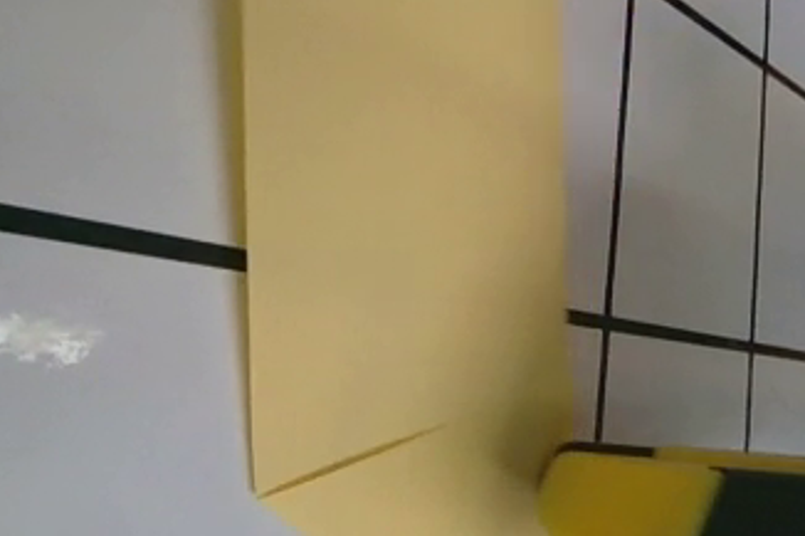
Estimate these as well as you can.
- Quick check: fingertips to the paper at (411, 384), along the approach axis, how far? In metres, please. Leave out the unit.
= 0.086
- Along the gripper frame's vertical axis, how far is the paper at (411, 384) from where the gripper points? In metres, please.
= down: 0.060
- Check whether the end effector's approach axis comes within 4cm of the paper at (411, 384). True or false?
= false
